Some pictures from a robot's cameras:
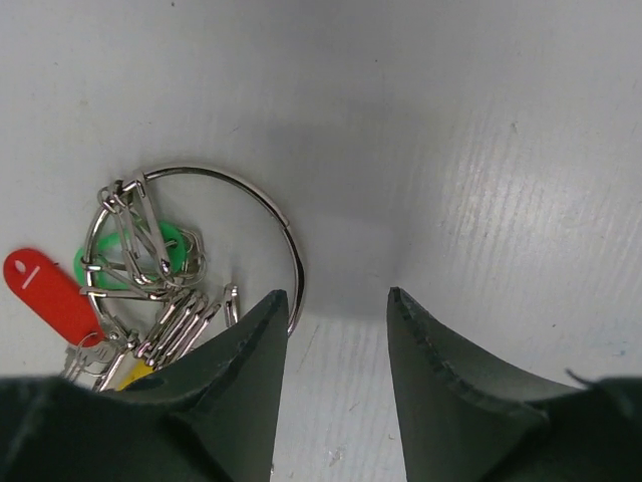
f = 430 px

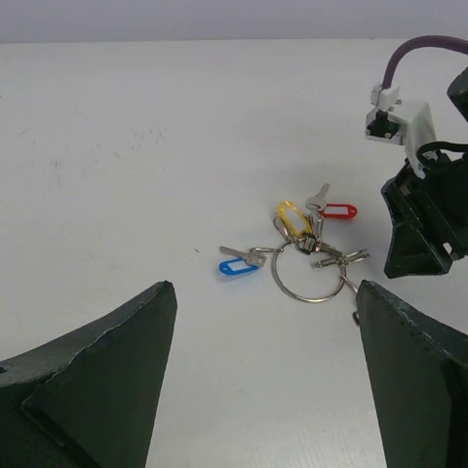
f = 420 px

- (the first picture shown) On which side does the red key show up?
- Left.
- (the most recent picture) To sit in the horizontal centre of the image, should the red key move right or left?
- Left.
